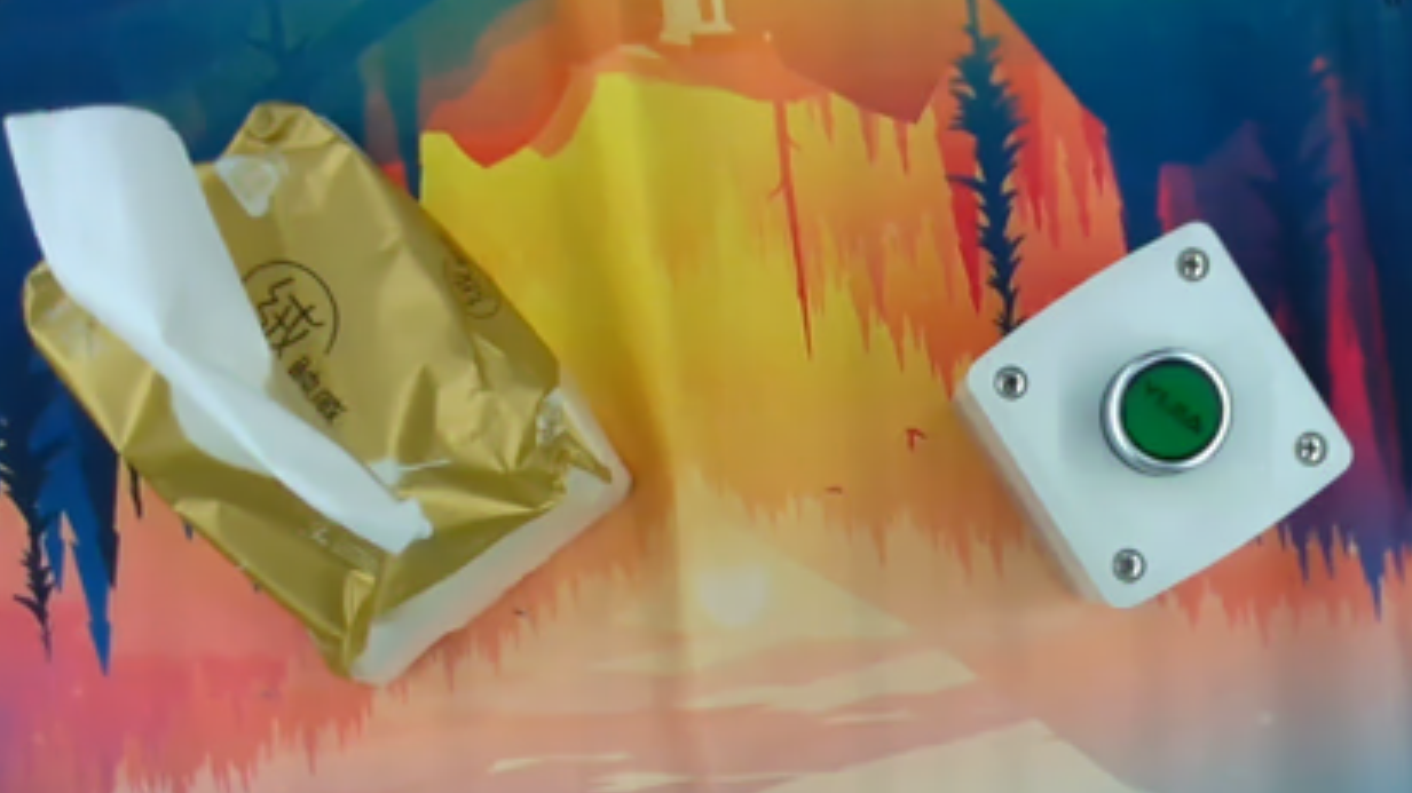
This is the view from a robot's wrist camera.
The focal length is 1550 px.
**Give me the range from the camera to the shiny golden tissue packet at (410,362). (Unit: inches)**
About 15.2 in

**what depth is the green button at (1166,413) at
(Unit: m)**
About 0.360 m

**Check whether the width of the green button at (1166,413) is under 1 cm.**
Nope

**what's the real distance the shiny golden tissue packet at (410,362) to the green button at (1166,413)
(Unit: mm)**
About 185 mm

